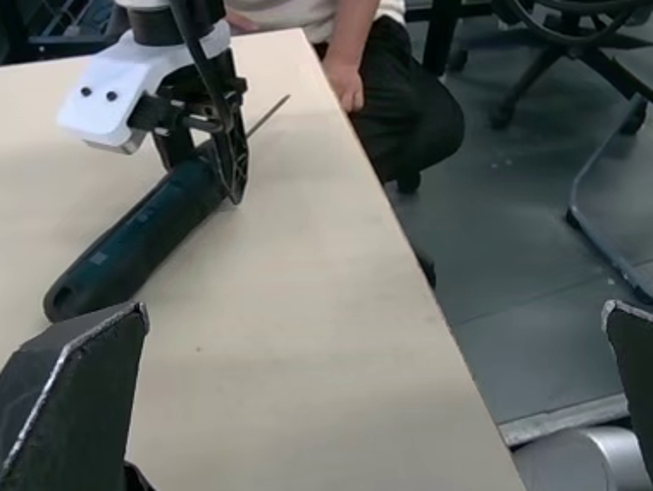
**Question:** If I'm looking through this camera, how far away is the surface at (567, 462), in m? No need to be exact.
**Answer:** The surface at (567, 462) sits about 0.44 m away.

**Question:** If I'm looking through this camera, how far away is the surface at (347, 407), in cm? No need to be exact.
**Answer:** Maybe 35 cm.

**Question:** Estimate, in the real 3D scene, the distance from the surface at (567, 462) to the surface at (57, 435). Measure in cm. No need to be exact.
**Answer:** About 43 cm.

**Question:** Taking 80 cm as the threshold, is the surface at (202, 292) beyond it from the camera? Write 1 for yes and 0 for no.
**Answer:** 0

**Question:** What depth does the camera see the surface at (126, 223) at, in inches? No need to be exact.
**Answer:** That's 16 in.

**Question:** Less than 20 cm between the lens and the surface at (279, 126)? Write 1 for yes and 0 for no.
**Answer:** 0

